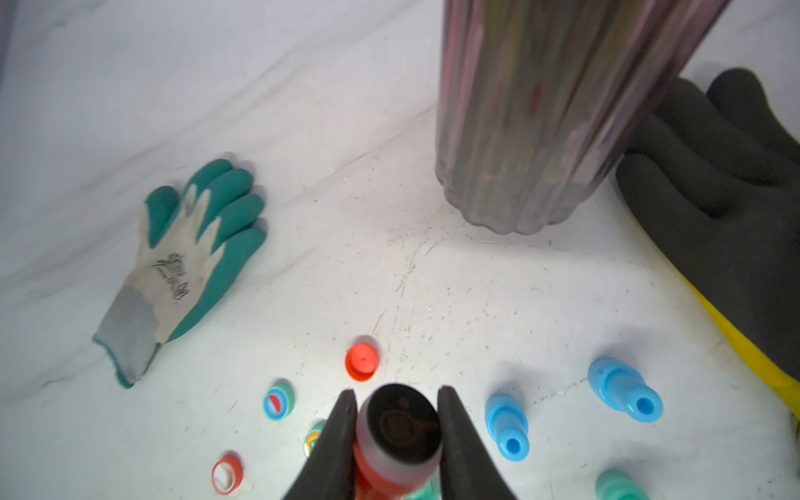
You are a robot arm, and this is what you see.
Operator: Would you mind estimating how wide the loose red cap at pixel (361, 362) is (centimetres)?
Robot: 2.7
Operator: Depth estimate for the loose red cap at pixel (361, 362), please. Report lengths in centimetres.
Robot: 22.4
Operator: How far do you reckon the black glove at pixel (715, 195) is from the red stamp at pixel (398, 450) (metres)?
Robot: 0.216
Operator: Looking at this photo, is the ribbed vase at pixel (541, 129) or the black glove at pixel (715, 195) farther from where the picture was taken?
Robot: black glove
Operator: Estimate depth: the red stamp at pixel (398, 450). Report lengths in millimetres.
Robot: 71
